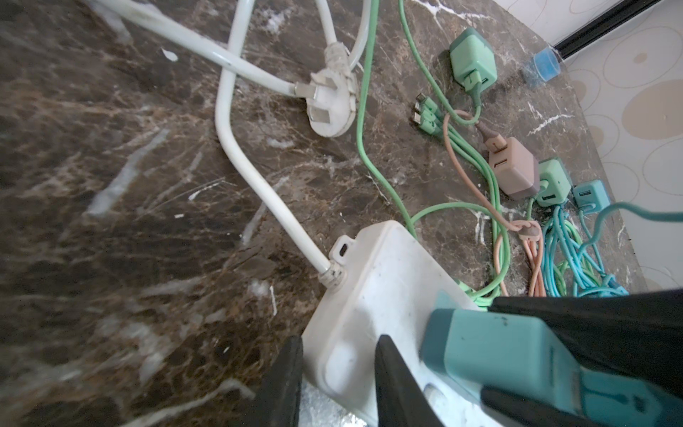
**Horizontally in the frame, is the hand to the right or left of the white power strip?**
Left.

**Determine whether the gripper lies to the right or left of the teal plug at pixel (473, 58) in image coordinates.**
Left.

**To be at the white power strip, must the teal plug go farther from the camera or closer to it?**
Closer.

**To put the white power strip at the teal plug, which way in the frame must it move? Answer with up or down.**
Up.

